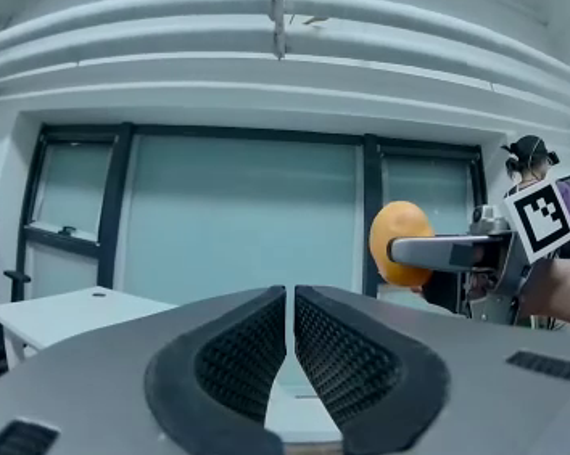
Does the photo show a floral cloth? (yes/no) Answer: no
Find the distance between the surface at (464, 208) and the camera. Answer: 1.57 meters
